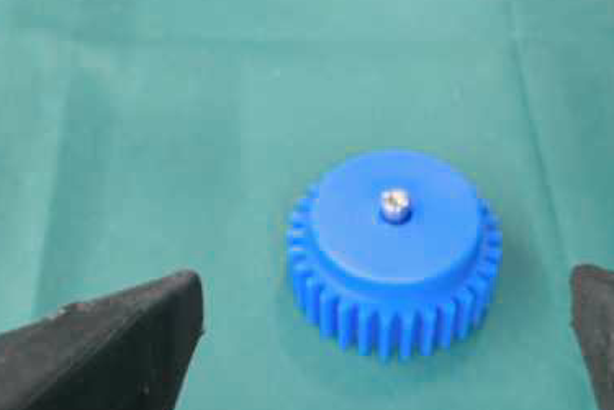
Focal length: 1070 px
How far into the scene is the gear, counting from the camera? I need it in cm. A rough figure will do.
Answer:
42
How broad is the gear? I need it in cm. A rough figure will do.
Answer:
9
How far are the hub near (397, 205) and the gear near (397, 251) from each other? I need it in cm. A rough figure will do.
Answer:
2
